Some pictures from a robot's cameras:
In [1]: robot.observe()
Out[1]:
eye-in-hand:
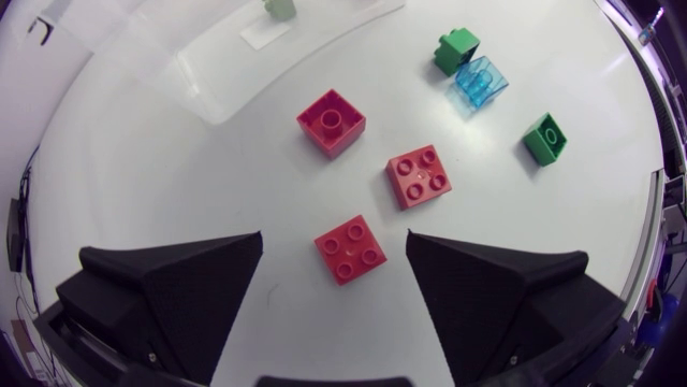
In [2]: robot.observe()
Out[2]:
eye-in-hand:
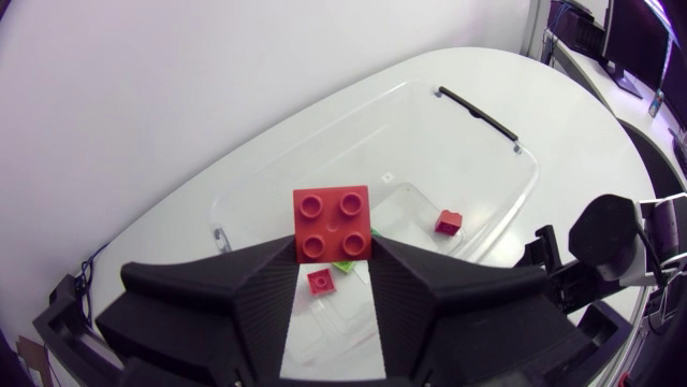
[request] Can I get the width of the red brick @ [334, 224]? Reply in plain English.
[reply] Approximately 3.2 centimetres.
